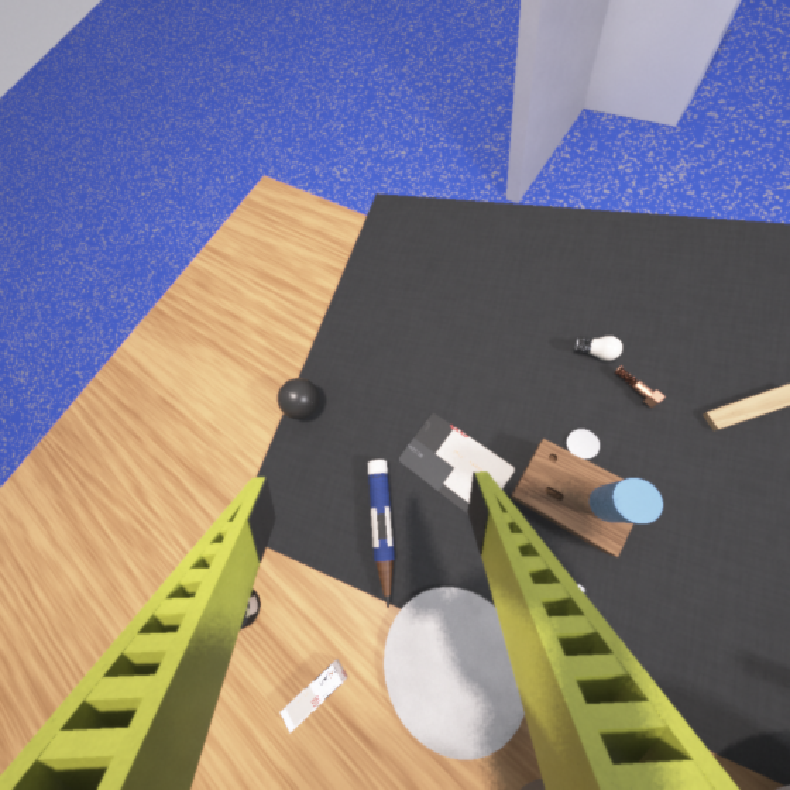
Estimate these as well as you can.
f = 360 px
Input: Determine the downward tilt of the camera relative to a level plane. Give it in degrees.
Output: Roughly 67°.
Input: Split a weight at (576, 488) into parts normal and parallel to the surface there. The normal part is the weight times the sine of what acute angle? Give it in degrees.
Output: Roughly 90°.
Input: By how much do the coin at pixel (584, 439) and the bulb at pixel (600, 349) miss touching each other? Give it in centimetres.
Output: Roughly 6.2 centimeters.
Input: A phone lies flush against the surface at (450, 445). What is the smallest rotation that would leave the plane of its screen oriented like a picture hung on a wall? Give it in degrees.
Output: Roughly 90°.
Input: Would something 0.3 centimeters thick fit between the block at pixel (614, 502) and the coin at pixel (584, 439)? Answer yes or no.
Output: Yes.
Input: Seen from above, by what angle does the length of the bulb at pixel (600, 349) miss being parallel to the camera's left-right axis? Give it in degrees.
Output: Roughly 16°.
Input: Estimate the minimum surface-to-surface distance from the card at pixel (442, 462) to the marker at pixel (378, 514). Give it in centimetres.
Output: Roughly 1.2 centimeters.
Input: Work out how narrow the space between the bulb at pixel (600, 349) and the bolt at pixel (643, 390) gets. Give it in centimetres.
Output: Roughly 0.8 centimeters.
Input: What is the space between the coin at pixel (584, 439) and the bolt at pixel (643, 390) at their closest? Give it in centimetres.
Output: Roughly 4.6 centimeters.
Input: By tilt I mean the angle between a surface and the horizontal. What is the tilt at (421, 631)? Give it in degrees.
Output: Roughly 0°.
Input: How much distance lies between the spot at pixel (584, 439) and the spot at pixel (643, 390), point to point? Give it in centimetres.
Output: Roughly 6.0 centimeters.
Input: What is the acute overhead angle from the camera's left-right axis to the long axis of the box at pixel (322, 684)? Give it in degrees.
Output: Roughly 40°.
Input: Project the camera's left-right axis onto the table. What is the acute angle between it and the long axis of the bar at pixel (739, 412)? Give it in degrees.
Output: Roughly 18°.
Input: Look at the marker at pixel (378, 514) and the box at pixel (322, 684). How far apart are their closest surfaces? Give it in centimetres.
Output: Roughly 5.8 centimeters.
